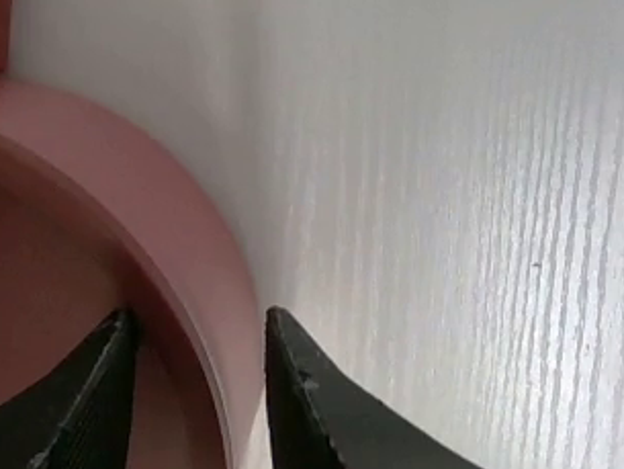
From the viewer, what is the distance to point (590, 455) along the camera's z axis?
215mm

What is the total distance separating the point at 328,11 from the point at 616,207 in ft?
0.273

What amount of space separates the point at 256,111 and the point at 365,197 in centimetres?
3.4

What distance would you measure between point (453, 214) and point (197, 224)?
6.4cm

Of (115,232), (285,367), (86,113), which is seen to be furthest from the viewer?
(86,113)

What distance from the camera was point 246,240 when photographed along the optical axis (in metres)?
0.205

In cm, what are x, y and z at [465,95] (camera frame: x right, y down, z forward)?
(3.6, -3.3, 19.5)

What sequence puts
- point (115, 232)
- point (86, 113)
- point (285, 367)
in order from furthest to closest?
point (86, 113)
point (115, 232)
point (285, 367)

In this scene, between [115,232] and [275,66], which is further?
[275,66]

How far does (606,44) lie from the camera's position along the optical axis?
0.627 feet

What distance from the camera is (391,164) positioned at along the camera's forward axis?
0.200 meters

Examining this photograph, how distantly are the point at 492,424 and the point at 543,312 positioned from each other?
0.033 m

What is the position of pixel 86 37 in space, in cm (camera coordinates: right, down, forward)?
(-5.6, -4.9, 19.4)

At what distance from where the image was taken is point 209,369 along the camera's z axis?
0.467 feet

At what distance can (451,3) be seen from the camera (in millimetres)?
190

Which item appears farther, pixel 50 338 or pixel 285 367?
pixel 50 338

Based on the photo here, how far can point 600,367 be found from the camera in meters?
0.210

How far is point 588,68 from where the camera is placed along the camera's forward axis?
19.3 centimetres

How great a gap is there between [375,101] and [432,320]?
5.7 centimetres

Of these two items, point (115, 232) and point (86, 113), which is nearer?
point (115, 232)

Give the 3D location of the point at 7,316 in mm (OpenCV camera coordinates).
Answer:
(-58, 16, 147)

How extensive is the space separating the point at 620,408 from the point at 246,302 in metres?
0.098

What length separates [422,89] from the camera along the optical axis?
195 millimetres
